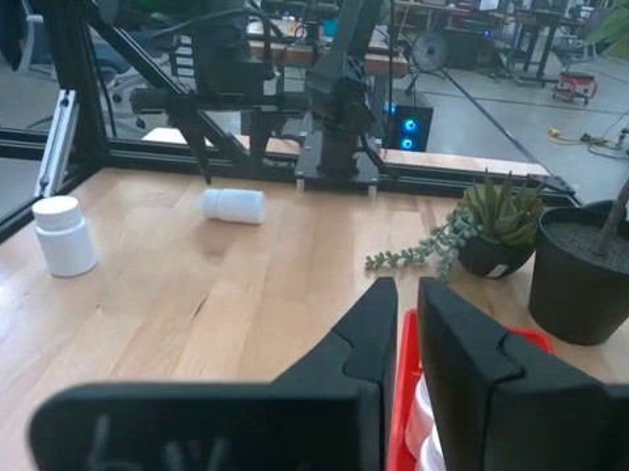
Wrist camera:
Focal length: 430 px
**Question:** To stack the bottle cap located at (58, 215) on top of the small succulent located at (494, 215), which way across the picture must the bottle cap located at (58, 215) be moved, left or right?
**Answer:** right

**Question:** Sweeping your eyes across from the right edge, would the small succulent located at (494, 215) be seen before or after the midpoint?
**Answer:** before

**Question:** If the gripper closed right now aiming at the bottle cap located at (58, 215), on which side of the bottle cap located at (58, 215), from the camera's view, would the gripper close, left or right?
**Answer:** right

